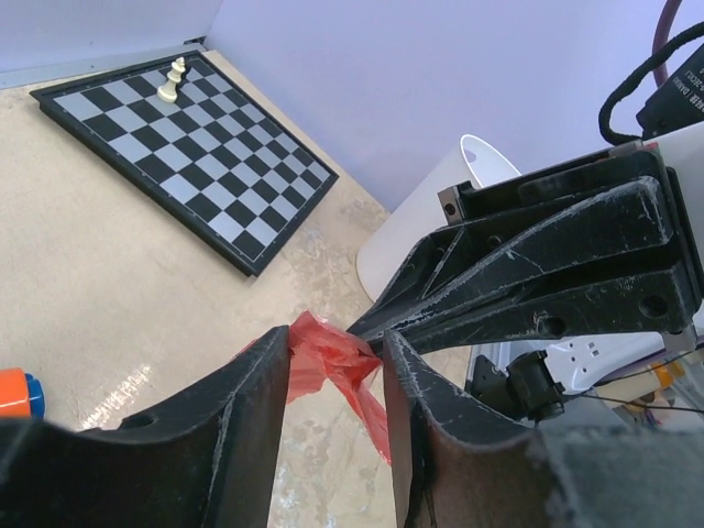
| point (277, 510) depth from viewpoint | 16 inches |
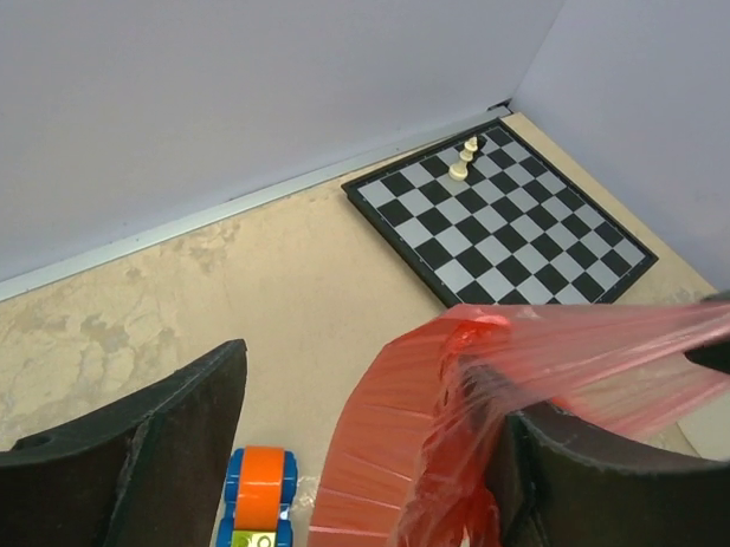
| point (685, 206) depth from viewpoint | 26 inches |
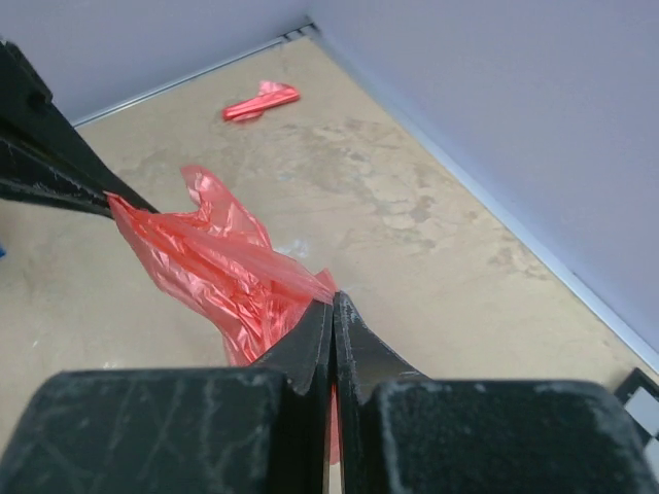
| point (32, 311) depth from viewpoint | 18 inches |
